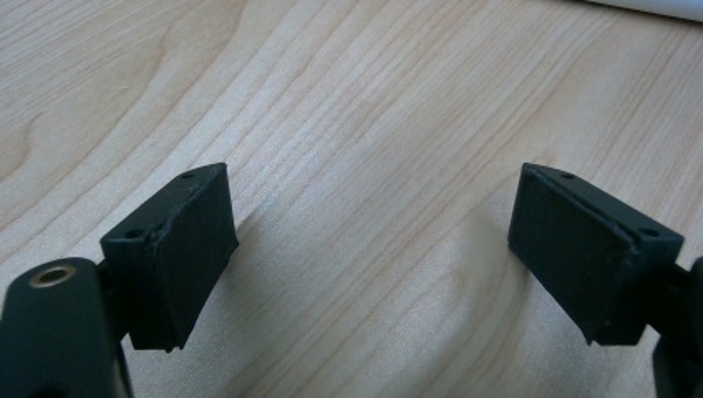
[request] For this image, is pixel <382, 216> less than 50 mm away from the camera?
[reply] no
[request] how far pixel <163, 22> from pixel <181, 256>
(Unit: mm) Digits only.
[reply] 113
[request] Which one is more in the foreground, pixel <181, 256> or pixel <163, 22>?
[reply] pixel <181, 256>
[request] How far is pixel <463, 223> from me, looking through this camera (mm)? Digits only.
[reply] 105
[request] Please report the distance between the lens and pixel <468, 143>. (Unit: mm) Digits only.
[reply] 115
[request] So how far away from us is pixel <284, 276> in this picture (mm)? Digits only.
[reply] 98
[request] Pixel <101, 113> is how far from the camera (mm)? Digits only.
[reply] 117
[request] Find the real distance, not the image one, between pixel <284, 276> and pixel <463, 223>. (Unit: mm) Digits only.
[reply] 53
